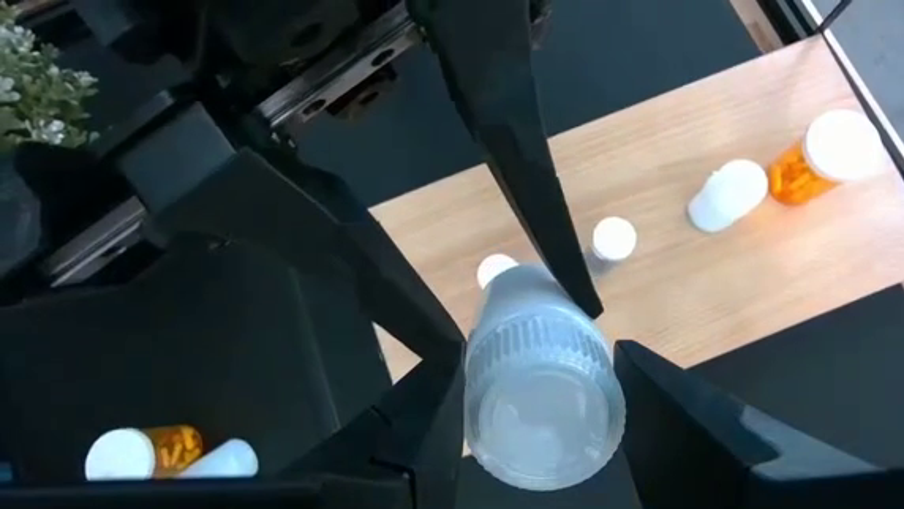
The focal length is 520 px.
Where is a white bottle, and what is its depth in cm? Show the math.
Position in the image: (727, 193)
Opposite edges: (711, 174), (743, 216)
Size in the image = sqrt((743 - 711)^2 + (216 - 174)^2) = 53 px
Physical size: about 3.5 cm
Depth = focal length * physical size / size in the image = 520 * 3.5 / 53 = 34.3 cm
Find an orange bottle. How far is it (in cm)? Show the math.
Position in the image: (806, 166)
Opposite edges: (809, 125), (833, 186)
Size in the image = sqrt((833 - 809)^2 + (186 - 125)^2) = 66 px
Physical size: about 4.0 cm
Depth = focal length * physical size / size in the image = 520 * 4.0 / 66 = 31.5 cm
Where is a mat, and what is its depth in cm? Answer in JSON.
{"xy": [206, 340], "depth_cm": 43.1}
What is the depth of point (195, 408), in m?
0.421
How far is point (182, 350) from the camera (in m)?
0.431
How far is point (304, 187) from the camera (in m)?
0.108
